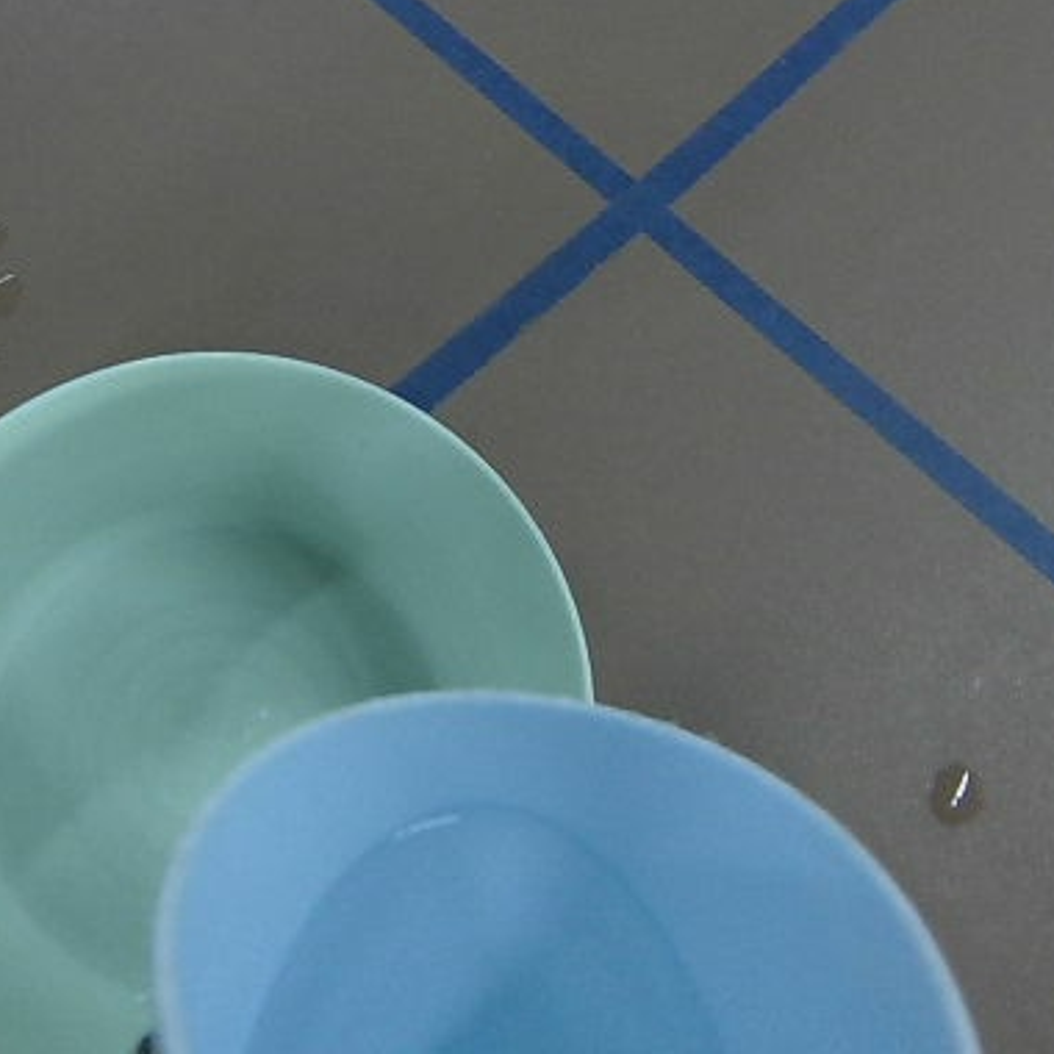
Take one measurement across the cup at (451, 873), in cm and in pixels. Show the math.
Physical size ~ 8.3 cm
Endpoints: (173, 873), (883, 873)
Apparent size = 883 - 173 = 710 px
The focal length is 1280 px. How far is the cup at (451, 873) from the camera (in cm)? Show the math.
Depth = focal length * physical size / apparent size = 1280 * 8.3 / 710 = 15.0 cm
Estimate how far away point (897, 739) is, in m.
0.255
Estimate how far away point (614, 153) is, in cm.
31.4
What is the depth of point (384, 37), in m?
0.322
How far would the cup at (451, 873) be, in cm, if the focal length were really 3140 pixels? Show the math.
Depth = focal length * physical size / apparent size = 3140 * 8.3 / 710 = 36.7 cm
